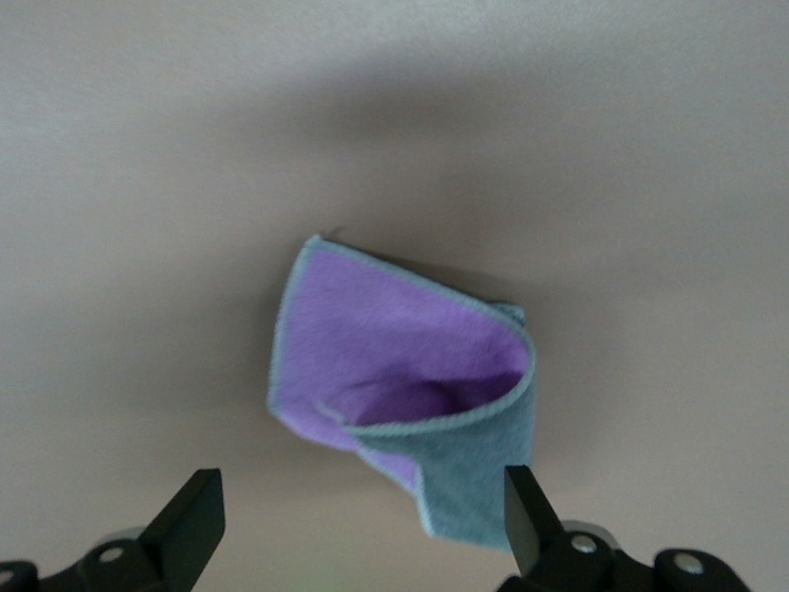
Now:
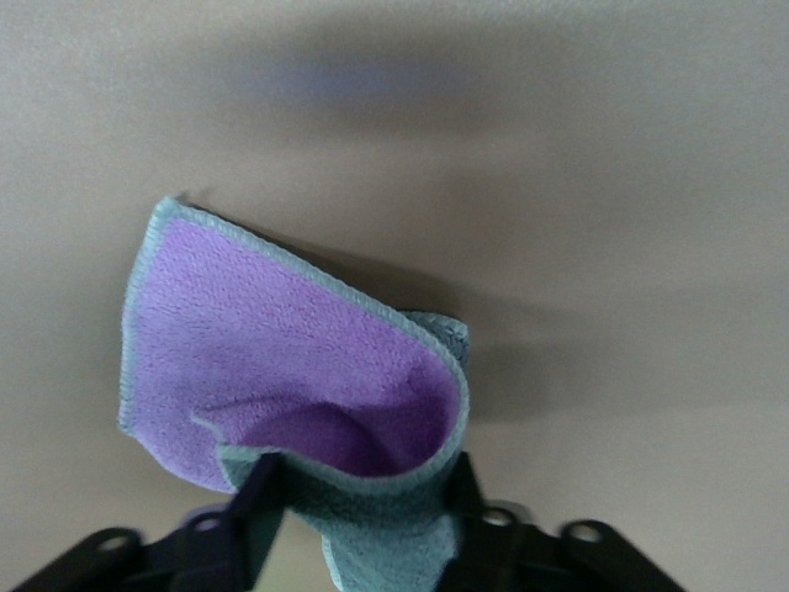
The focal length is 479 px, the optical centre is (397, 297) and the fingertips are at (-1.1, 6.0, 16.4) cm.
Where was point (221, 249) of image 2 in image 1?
[349, 269]
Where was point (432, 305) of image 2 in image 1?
[498, 297]
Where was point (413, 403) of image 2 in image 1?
[492, 366]
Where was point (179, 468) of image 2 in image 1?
[316, 434]
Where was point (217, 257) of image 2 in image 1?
[346, 274]
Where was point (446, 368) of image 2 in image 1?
[517, 335]
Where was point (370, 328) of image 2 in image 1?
[461, 314]
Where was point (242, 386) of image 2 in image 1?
[359, 370]
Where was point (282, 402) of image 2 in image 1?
[388, 381]
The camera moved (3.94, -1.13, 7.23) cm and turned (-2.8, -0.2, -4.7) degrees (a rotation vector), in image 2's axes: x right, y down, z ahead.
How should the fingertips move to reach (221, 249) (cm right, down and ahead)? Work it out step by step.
In image 1: (349, 269)
Lens distortion: small
With the camera's turn undone = (349, 269) rotated by (2.8, 0.2, 4.7) degrees = (354, 242)
Disparity in x = 354 - 221 = 133 px
Pixels from centre = 354 - 397 = -43 px
Depth = (focal length * move right - pixels from centre * move ahead) / disparity = (479 * 3.94 - (-43) * 7.23) / 133 = (1887.26 - (-310.89)) / 133 = 2198.15 / 133 = 16.5 cm
Right of the camera = (x - centre x) * depth / focal length = (221 - 397) * 16.5 / 479 = -6.1 cm
Down from the camera = (y - centre y) * depth / focal length = (249 - 297) * 16.5 / 479 = -1.7 cm
Offset = (right, down, depth) - fingertips = (-6.1, -1.7, 16.5) - (-1.1, 6.0, 16.4) = (-5.0, -7.7, 0.1) cm
If I closed now, would that point be between the fingertips? no
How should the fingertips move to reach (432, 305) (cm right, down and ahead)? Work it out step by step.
In image 1: (498, 297)
Lens distortion: small
With the camera's turn undone = (498, 297) rotated by (2.8, 0.2, 4.7) degrees = (500, 282)
Disparity in x = 500 - 432 = 68 px
Pixels from centre = 500 - 397 = 103 px
Depth = (focal length * move right - pixels from centre * move ahead) / disparity = (479 * 3.94 - 103 * 7.23) / 68 = (1887.26 - 744.69) / 68 = 1142.57 / 68 = 16.8 cm
Right of the camera = (x - centre x) * depth / focal length = (432 - 397) * 16.8 / 479 = 1.2 cm
Down from the camera = (y - centre y) * depth / focal length = (305 - 297) * 16.8 / 479 = 0.3 cm
Offset = (right, down, depth) - fingertips = (1.2, 0.3, 16.8) - (-1.1, 6.0, 16.4) = (2.3, -5.7, 0.4) cm
If I closed now, would that point be between the fingertips? no
